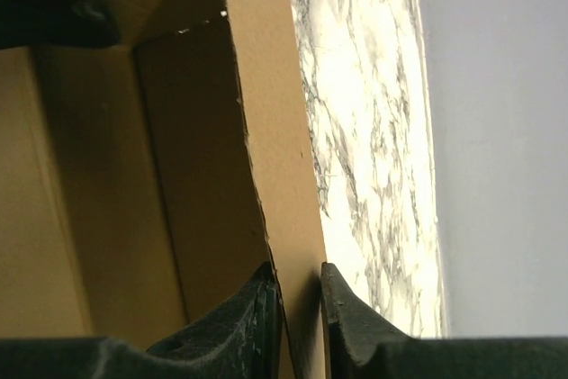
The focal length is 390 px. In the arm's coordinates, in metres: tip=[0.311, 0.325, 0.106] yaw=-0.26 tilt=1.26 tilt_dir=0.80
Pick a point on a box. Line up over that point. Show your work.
Box: pixel (123, 182)
Going straight down, the gripper lands at: (164, 267)
Gap right in the picture ≈ -0.024 m
Gap up in the picture ≈ 0.040 m
Picture right, in the arm's axes = (cos(yaw), sin(yaw)) = (cos(-0.26), sin(-0.26)) = (0.966, -0.257)
Picture up, in the arm's axes = (-sin(yaw), cos(yaw)) = (0.257, 0.966)
Move = gap right * picture right + gap up * picture up = -0.024 * (0.966, -0.257) + 0.040 * (0.257, 0.966) = (-0.013, 0.045) m
Target = tip + move = (0.311, 0.325) + (-0.013, 0.045) = (0.298, 0.370) m
Distance to move = sqrt((-0.013)^2 + 0.045^2) = 0.047 m
Lined up before moving (within 0.02 m)? 0.047 >= 0.02, so no
